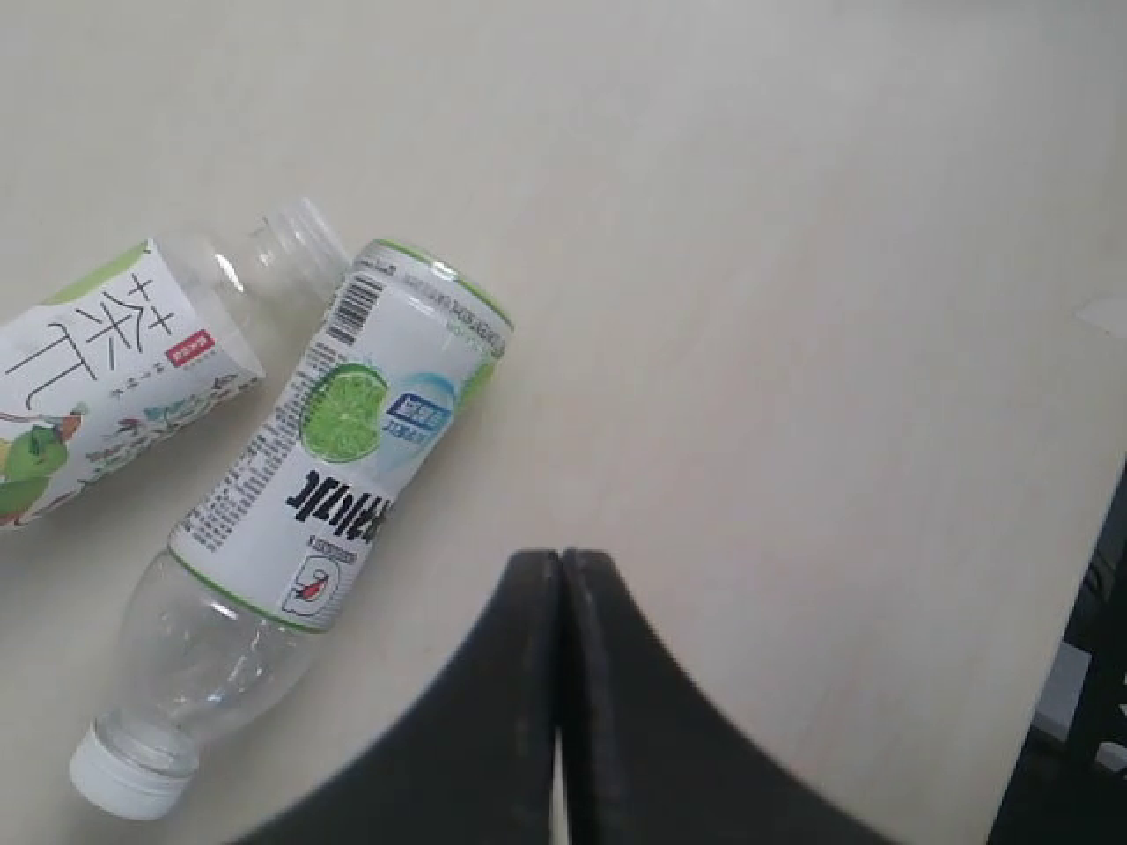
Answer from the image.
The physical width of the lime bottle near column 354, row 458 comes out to 61 mm.
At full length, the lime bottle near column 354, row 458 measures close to 220 mm.
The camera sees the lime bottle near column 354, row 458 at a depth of 310 mm.
